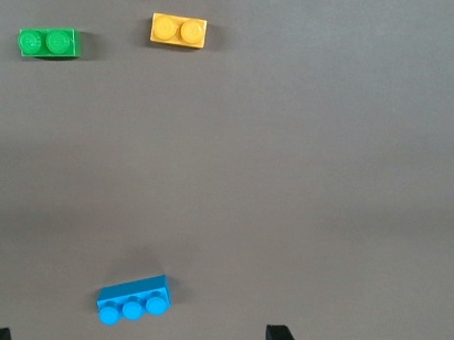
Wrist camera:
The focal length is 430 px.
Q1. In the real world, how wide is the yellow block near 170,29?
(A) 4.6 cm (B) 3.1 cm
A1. (B)

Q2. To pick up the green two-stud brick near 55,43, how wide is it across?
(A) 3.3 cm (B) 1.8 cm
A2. (A)

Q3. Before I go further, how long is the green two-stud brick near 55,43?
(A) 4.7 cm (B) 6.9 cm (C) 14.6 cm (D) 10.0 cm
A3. (B)

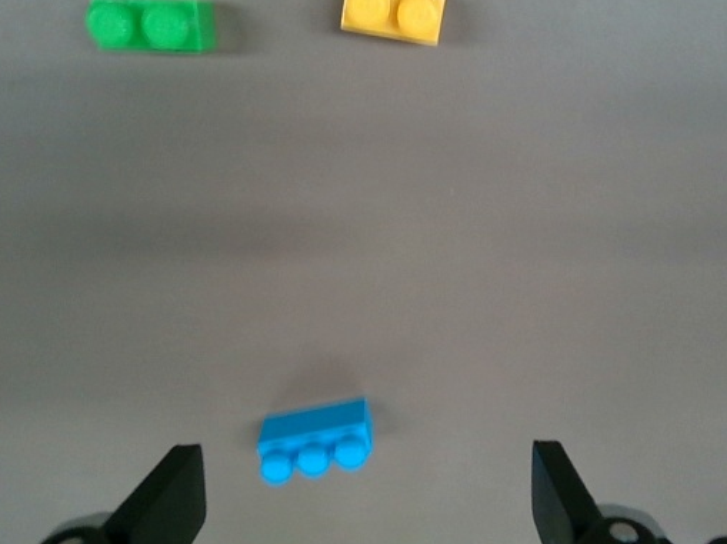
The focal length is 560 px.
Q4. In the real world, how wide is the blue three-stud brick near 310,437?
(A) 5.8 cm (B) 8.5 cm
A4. (A)

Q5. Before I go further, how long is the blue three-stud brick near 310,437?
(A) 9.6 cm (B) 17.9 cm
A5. (A)

